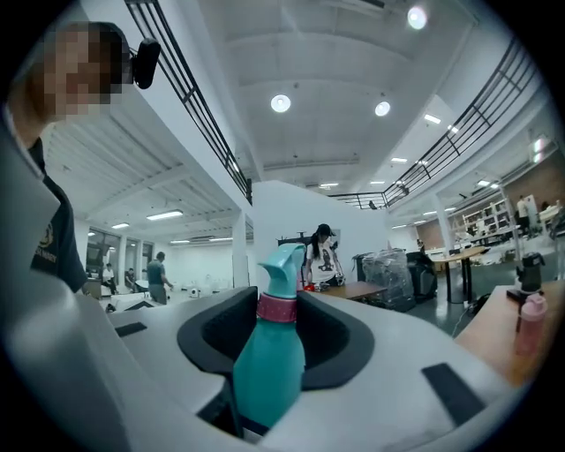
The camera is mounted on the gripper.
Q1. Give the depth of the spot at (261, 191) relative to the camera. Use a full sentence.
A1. The camera is separated from the spot at (261, 191) by 3.60m.

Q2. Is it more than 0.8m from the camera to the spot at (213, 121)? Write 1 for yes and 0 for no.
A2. 1

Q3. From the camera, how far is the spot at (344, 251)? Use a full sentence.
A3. The photo places the spot at (344, 251) at a depth of 3.03m.

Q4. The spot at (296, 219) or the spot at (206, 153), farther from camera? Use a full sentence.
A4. Given the spot at (296, 219) and the spot at (206, 153), the farther one from the lens is the spot at (296, 219).

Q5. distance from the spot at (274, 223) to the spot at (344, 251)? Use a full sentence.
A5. distance from the spot at (274, 223) to the spot at (344, 251) is roughly 1.88m

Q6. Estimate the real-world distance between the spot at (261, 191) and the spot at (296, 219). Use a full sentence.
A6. Between the spot at (261, 191) and the spot at (296, 219), the distance is 1.24m.

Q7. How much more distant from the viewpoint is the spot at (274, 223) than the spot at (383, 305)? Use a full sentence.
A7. Relative to the spot at (383, 305), the spot at (274, 223) is further back by 1.75m.

